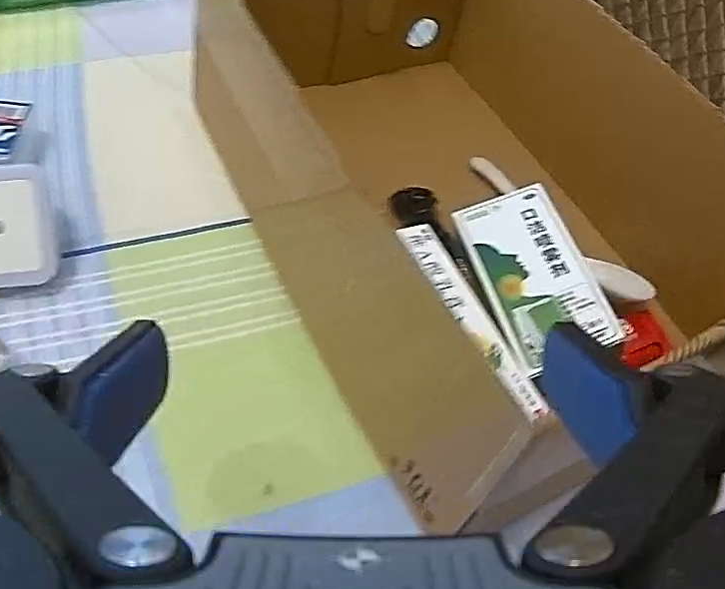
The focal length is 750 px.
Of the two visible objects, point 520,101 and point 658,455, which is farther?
point 520,101

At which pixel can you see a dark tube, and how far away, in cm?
[414,202], 44.1 cm

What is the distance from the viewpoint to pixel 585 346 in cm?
12.9

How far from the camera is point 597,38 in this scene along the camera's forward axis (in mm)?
407

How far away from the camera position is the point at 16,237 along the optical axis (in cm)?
35.1

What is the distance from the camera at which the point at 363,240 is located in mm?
287

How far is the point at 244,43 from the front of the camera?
0.347 metres

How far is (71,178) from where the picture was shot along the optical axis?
1.378 feet

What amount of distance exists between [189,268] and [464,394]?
20.1cm

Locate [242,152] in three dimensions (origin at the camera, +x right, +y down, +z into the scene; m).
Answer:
(-0.066, -0.077, 0.399)

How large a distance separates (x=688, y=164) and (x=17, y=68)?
441mm

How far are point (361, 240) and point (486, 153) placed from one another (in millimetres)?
234

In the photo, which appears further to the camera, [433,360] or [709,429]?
[433,360]

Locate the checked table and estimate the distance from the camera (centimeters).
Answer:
(194, 303), 38.5 centimeters

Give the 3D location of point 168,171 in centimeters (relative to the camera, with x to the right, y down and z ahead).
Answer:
(-11.8, -7.3, 43.8)

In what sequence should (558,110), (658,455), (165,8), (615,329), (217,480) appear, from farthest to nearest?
(165,8) > (558,110) > (615,329) > (217,480) > (658,455)

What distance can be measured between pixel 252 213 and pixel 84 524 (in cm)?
35.7

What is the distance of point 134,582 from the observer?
0.202 feet

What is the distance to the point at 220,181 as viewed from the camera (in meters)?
0.441
